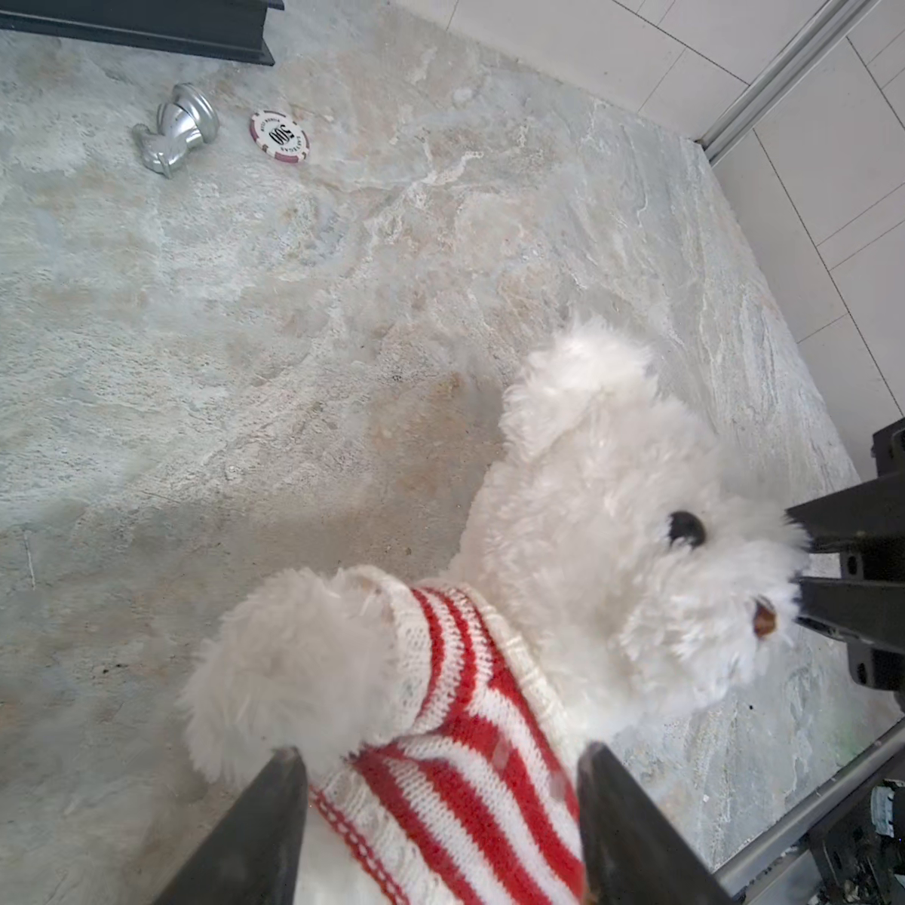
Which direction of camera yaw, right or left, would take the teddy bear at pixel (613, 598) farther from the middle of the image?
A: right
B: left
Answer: B
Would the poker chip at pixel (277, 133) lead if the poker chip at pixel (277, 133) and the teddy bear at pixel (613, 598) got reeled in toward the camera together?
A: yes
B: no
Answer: B
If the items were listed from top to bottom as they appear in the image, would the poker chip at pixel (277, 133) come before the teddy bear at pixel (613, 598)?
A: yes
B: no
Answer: A
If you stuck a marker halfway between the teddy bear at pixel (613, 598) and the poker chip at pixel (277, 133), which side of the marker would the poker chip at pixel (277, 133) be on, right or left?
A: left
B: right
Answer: A
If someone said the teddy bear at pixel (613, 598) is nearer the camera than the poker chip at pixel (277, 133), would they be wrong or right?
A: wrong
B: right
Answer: B
